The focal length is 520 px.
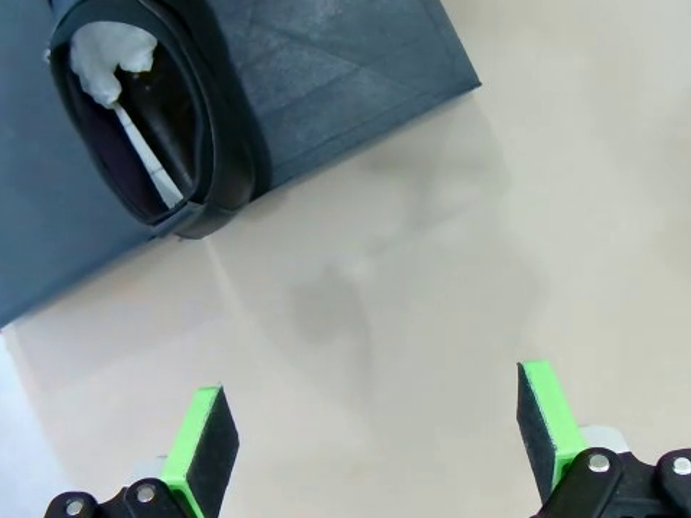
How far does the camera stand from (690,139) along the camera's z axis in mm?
327

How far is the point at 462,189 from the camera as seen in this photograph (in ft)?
1.177

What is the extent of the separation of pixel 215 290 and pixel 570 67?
0.313 m

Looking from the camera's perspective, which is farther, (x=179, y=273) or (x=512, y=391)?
(x=179, y=273)

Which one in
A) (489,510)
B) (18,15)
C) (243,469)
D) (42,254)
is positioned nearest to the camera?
(18,15)

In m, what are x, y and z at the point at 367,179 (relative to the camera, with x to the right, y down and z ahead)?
(0.015, -0.056, 0.369)

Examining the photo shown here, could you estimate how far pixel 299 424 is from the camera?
39.2cm

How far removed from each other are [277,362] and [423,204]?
16.0cm

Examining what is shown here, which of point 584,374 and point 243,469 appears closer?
point 584,374

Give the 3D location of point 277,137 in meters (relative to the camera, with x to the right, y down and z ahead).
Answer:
(-0.041, -0.073, 0.311)

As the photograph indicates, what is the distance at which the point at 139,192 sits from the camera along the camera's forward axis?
267 millimetres

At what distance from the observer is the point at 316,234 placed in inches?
14.88

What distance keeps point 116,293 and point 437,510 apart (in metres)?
0.313

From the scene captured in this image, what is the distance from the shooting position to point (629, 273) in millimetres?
343

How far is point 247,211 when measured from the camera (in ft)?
1.264

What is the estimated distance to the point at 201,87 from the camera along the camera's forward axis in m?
0.225

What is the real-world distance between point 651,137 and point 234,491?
432mm
